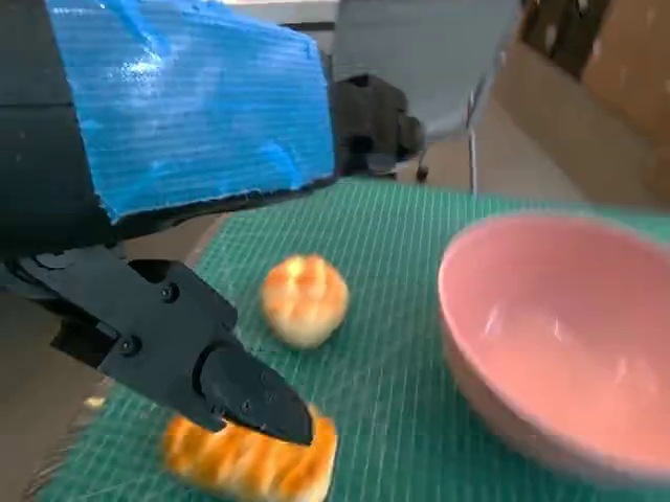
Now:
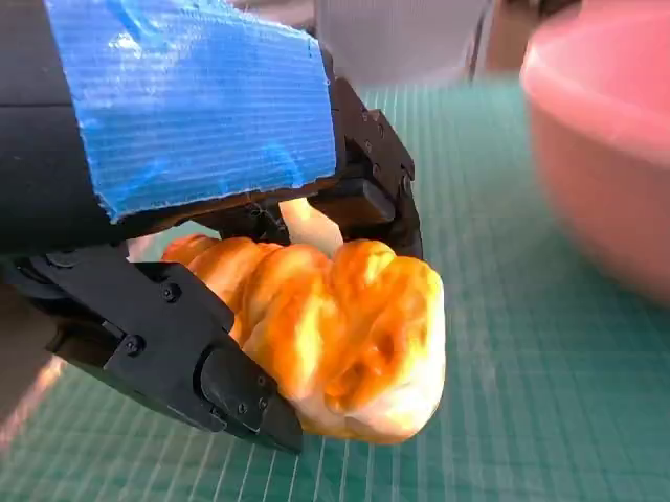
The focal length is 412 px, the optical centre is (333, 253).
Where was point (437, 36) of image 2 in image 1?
[443, 84]
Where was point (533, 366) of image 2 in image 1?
[414, 447]
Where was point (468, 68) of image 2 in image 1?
[467, 116]
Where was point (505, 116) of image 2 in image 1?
[460, 225]
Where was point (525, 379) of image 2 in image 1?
[406, 455]
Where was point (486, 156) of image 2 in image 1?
[435, 264]
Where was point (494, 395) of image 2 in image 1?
[385, 463]
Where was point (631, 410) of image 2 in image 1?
[461, 487]
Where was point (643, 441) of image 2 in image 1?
out of view
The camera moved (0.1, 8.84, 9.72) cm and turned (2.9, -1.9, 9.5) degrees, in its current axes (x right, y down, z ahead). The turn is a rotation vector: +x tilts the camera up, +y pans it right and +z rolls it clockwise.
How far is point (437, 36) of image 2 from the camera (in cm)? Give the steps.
Match in image 1: (443, 84)
Lens distortion: small
Without the rotation = (443, 84) rotated by (-2.9, 1.9, -9.5) degrees = (428, 90)
Disparity in y = 90 - 36 = 54 px
Pixels from centre = 90 - 253 = -163 px
Depth = (focal length * move down - pixels from centre * move ahead) / disparity = (412 * 8.84 - (-163) * 9.72) / 54 = (3642.08 - (-1584.36)) / 54 = 5226.44 / 54 = 96.8 cm
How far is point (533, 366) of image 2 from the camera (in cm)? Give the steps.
Match in image 1: (414, 447)
Lens distortion: small
Without the rotation = (414, 447) rotated by (-2.9, 1.9, -9.5) degrees = (464, 457)
Disparity in y = 457 - 366 = 91 px
Pixels from centre = 457 - 253 = 204 px
Depth = (focal length * move down - pixels from centre * move ahead) / disparity = (412 * 8.84 - 204 * 9.72) / 91 = (3642.08 - 1982.88) / 91 = 1659.2 / 91 = 18.2 cm
